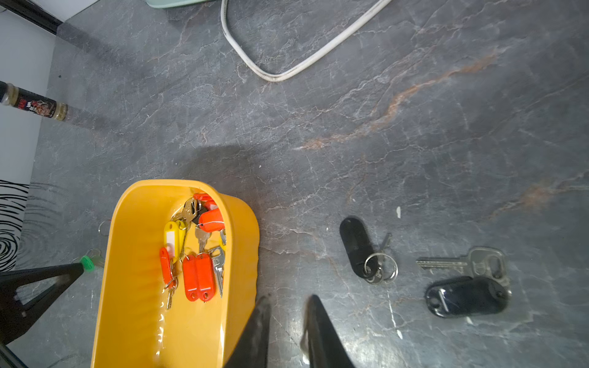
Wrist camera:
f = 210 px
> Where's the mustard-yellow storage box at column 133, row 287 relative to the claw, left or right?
Left.
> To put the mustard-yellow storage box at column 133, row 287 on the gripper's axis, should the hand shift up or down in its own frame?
Down.
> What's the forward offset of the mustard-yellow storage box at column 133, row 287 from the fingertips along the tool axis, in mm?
99 mm.
